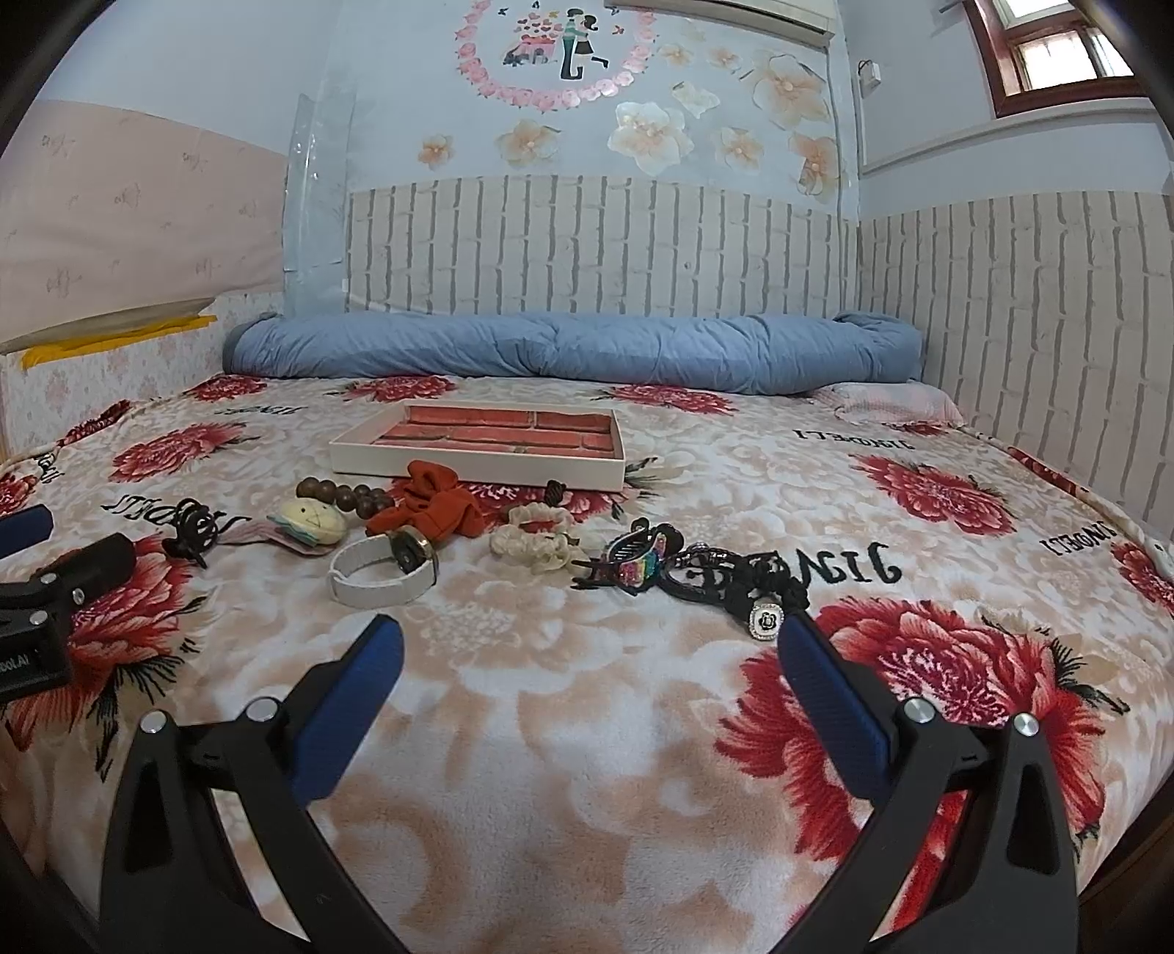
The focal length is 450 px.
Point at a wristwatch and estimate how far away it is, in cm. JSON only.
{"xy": [405, 548], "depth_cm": 29.8}
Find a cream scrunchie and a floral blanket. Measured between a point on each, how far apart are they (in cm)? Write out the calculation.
Cream scrunchie: at (544, 551), depth ≈ 32.1 cm
Floral blanket: at (601, 770), depth ≈ 16.1 cm
Gap across the image ≈ 7.9 cm
Depth gap = 32.1 − 16.1 = 16.0 cm
Distance = √(gap across the image² + depth gap²) = √(7.9² + 16.0²) = 17.8 cm
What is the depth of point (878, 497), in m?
0.474
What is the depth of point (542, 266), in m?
1.339
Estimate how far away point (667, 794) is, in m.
0.149
